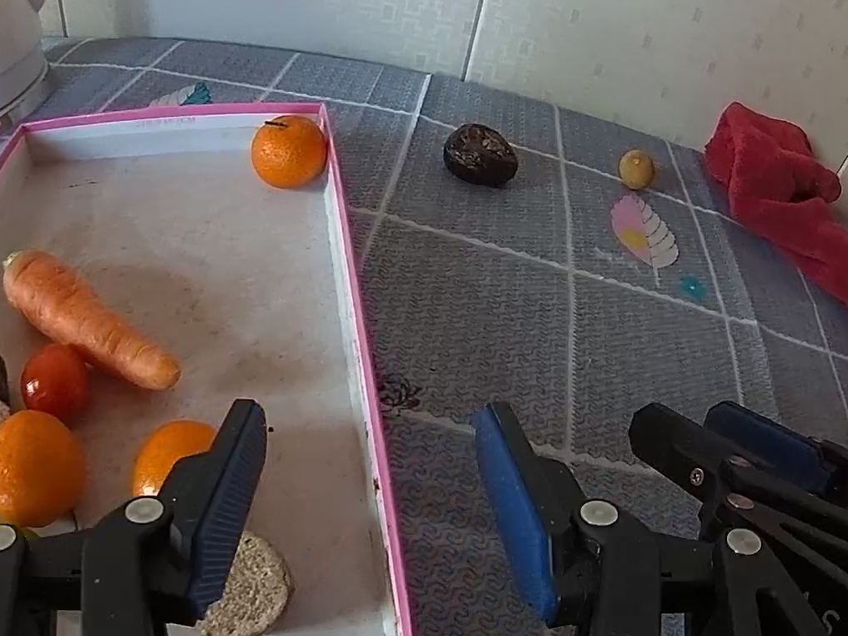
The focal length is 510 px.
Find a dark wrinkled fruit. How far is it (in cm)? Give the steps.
Position in the image: (479, 154)
Opposite edges: (446, 139), (516, 174)
Size in pixels = sqrt((516 - 446)^2 + (174 - 139)^2) = 78 px
Real size ≈ 4.4 cm
Distance = focal length * real size / size in pixels = 510 * 4.4 / 78 = 28.8 cm
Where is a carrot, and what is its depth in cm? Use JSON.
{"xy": [86, 321], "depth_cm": 17.2}
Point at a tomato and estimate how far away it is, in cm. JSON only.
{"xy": [54, 380], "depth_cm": 15.6}
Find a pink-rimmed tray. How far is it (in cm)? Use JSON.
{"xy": [345, 280], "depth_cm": 19.9}
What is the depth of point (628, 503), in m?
0.17
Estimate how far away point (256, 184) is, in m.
0.27
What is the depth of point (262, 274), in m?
0.23
